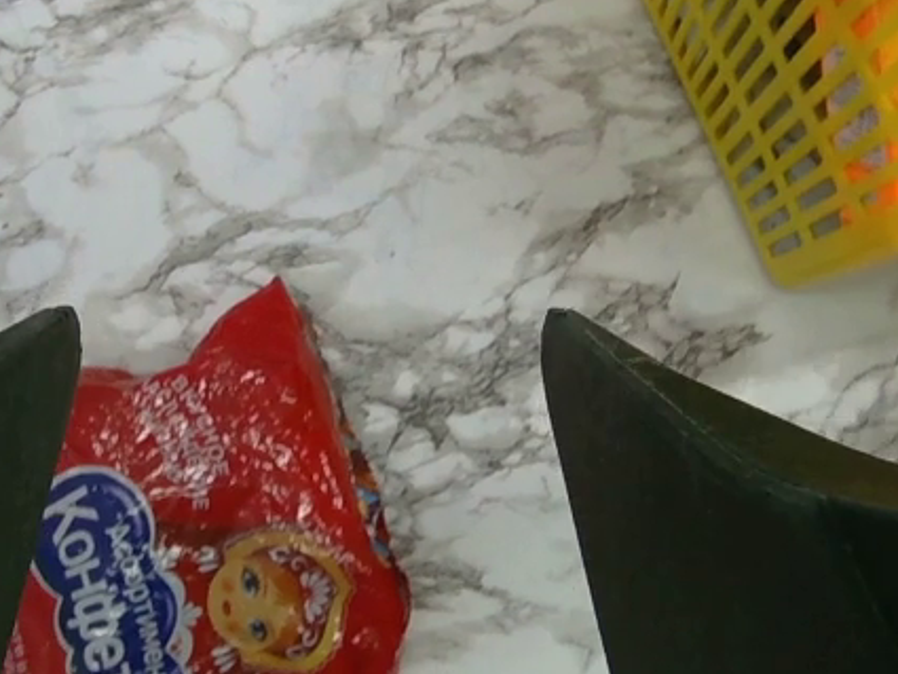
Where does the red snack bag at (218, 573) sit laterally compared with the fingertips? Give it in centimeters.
left 4.9

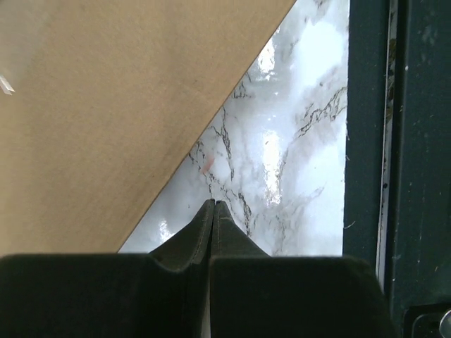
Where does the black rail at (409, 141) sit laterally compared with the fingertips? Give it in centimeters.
right 13.0

